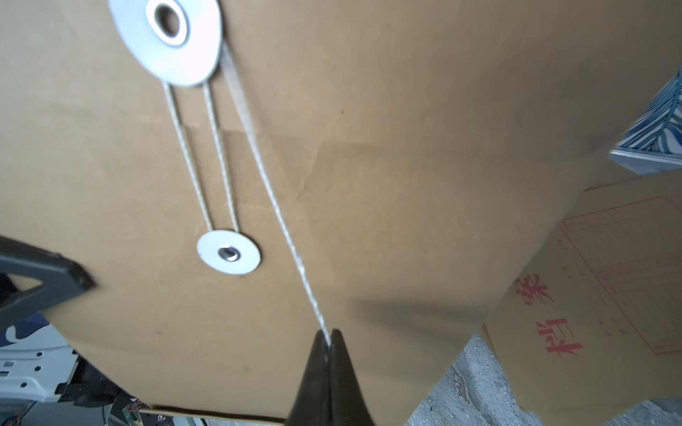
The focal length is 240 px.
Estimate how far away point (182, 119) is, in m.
0.066
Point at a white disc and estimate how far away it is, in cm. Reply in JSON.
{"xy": [228, 252], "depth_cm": 9.3}
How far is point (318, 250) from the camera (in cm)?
9.1
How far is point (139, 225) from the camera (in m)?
0.093
